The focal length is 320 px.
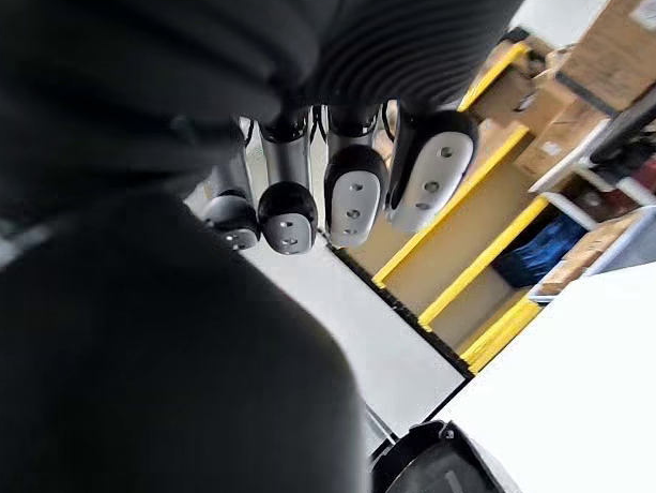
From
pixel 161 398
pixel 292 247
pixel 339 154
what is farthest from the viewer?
pixel 292 247

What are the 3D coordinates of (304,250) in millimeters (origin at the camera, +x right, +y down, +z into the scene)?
(-9, 2, 128)

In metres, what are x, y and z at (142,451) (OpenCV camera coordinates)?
(-0.022, 0.025, 0.038)

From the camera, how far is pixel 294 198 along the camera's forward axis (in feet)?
0.374

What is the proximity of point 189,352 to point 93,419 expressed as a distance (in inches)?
0.52

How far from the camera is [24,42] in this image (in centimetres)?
3.9

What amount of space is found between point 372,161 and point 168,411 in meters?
0.080

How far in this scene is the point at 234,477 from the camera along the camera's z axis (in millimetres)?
40

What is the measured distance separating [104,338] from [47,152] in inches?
1.11

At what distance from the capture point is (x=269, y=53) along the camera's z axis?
0.163 feet

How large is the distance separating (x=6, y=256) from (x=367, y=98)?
69 mm

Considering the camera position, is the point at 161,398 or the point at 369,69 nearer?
the point at 161,398

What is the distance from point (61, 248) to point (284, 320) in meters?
0.037

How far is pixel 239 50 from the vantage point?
0.047 metres

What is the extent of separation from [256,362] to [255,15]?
0.159 feet

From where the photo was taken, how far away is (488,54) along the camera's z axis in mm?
64

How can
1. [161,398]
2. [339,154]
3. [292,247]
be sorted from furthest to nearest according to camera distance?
[292,247], [339,154], [161,398]

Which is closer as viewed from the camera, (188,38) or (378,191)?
(188,38)

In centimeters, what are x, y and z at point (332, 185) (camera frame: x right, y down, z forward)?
(0.1, -1.9, 10.1)

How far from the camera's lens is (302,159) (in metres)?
0.115

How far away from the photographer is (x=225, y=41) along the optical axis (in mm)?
45

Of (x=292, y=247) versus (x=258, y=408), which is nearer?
(x=258, y=408)

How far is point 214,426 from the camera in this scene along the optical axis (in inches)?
1.61
